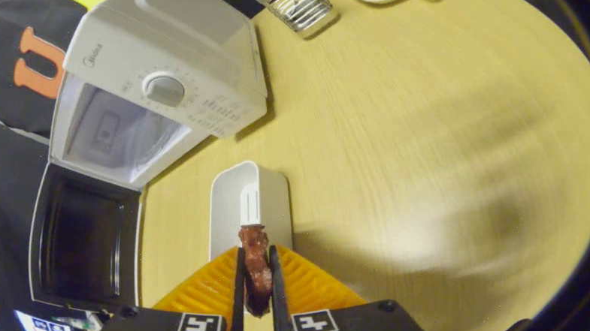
Measure the white oblong plastic dish at pixel [249, 209] to the pale wooden table at pixel [422, 126], straight line. Use inches.
Answer: 7.7 inches
what depth is the white oblong plastic dish at pixel [249, 209] at
Use inches.
Answer: 9.7 inches
Which object, the point at [368, 120] or the pale wooden table at pixel [422, 126], has more distance to the camera?
Answer: the point at [368, 120]
